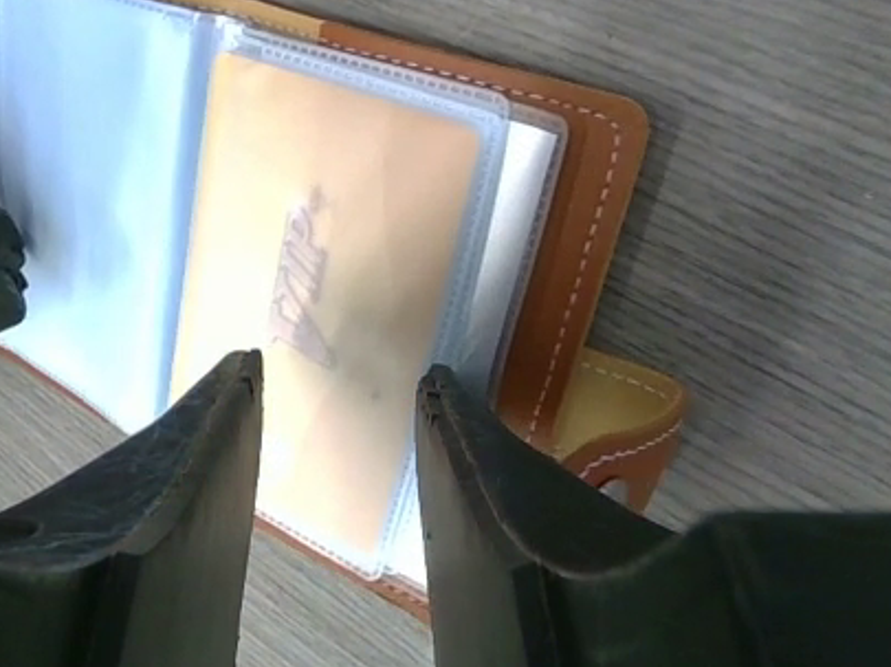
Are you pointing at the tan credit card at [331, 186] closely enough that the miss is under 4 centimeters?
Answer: Yes.
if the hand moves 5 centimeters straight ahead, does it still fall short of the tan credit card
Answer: No.
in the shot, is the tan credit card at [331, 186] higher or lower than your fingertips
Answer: Higher.
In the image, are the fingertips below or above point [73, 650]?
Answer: Above.
